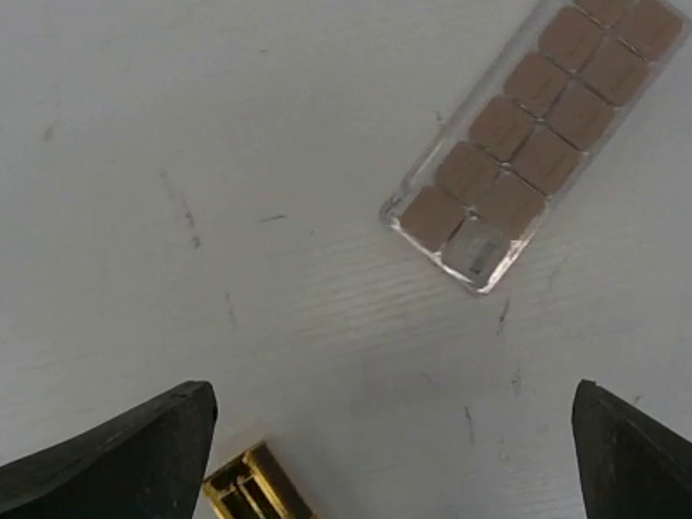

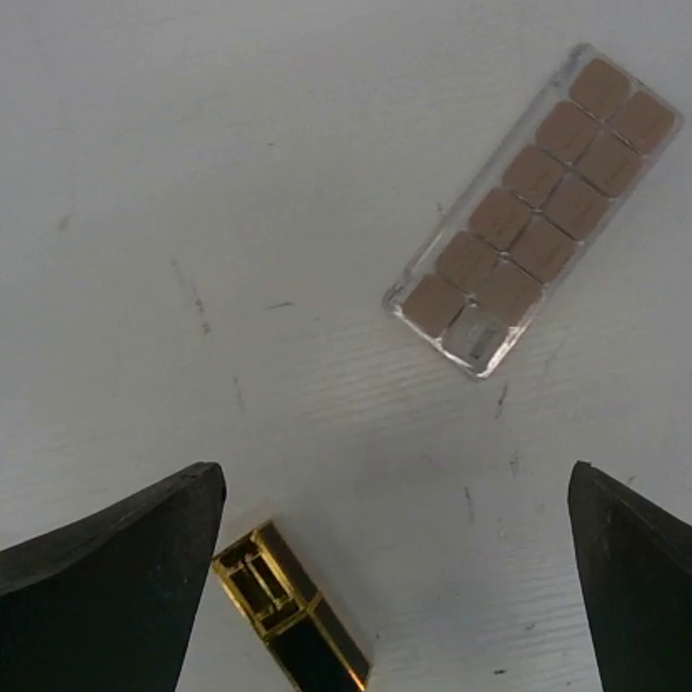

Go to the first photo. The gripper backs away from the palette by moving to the left.
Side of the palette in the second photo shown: right.
